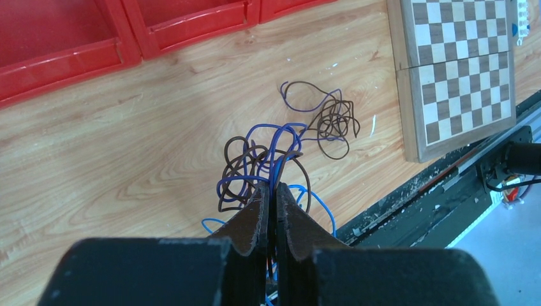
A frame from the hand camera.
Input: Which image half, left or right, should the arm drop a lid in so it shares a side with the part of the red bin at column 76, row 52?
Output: left
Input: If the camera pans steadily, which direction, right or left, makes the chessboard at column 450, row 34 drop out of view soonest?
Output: left
